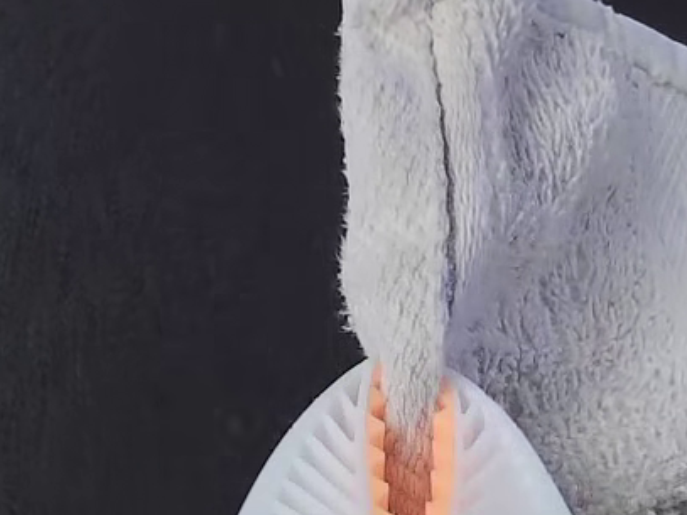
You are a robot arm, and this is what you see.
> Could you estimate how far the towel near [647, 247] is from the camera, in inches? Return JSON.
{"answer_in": 5.9}
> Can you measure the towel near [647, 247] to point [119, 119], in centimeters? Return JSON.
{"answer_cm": 13.0}
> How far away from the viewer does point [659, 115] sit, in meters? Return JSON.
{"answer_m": 0.157}
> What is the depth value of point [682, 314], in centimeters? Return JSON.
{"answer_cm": 14.7}
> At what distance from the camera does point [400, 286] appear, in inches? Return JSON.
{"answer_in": 4.9}
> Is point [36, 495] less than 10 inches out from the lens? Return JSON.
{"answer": true}
